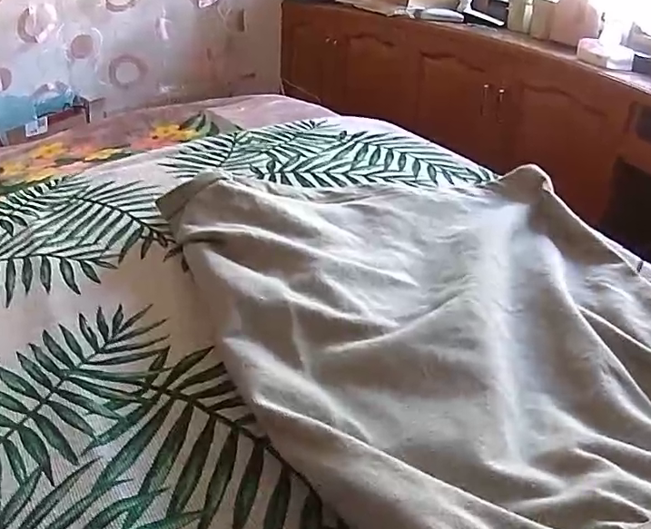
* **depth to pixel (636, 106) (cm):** 112.9
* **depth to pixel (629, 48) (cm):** 137.4
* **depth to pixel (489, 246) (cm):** 25.9
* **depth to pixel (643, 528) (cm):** 11.8
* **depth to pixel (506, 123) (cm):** 144.7
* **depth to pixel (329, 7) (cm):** 192.1
